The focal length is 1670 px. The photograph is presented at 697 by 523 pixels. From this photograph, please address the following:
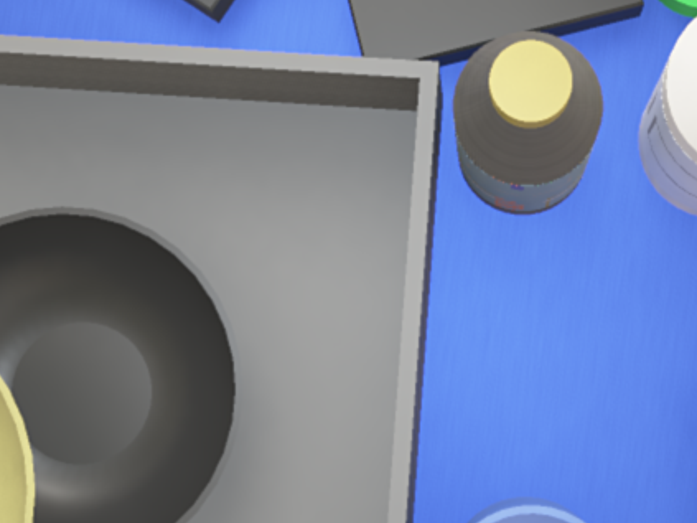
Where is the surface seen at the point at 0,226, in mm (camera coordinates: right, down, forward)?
(-149, -15, 723)

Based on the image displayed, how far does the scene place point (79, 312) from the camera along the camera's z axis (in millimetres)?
756

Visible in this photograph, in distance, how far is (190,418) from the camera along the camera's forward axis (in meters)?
0.741

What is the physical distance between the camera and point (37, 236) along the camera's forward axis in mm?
736

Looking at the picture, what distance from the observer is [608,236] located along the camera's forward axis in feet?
2.451

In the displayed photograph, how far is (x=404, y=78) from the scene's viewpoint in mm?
689

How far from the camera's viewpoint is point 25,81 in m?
0.762

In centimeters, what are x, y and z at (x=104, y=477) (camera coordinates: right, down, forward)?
(-10.8, 9.6, 74.7)

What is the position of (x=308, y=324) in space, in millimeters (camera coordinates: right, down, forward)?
(-18, 28, 751)

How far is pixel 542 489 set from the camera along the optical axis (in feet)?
2.421

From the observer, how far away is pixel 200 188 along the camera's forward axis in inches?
30.00

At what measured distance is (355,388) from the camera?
2.449 feet
